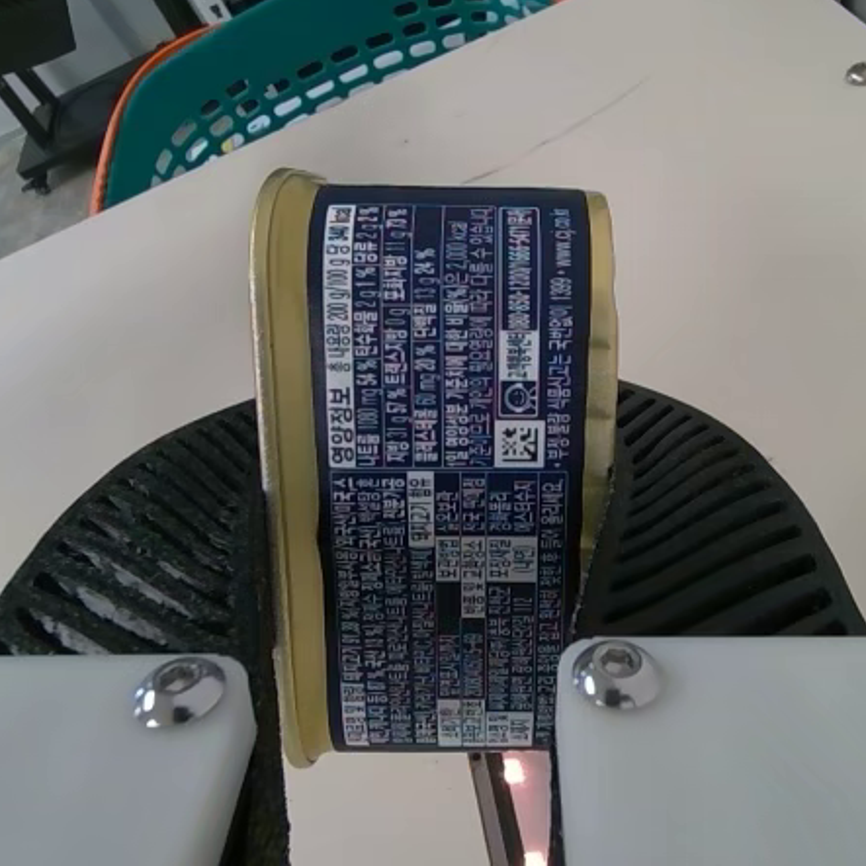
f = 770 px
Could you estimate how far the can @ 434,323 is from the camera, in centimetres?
9.6
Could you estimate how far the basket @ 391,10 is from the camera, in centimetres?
71.5
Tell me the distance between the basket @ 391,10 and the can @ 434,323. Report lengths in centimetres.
71.7
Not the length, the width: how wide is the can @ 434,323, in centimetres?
4.5
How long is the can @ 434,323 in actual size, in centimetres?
7.6
